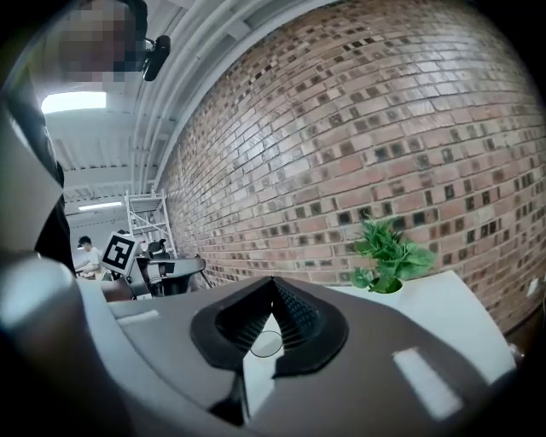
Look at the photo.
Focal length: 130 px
- Next: pixel 221,311 or pixel 243,259, which is closer to the camera?
= pixel 221,311
- Is there a plant in this image?
= yep
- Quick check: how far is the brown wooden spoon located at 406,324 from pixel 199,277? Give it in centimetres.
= no brown wooden spoon visible
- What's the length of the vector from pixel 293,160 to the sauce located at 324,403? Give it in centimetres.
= sauce not visible
